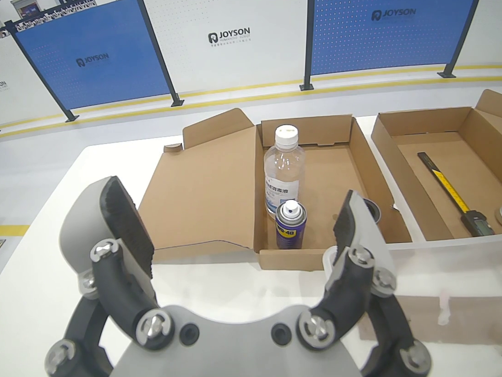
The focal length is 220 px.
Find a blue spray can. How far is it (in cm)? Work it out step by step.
Pixel: (291, 224)
Edge pixels: (275, 224), (305, 224)
Apparent size = 305 − 275 = 30 px
Physical size ≈ 4.1 cm
Distance = focal length × physical size ÷ apparent size = 220 × 4.1 ÷ 30 = 30.1 cm
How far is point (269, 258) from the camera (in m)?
0.319
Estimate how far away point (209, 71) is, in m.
2.336
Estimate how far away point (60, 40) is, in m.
2.121
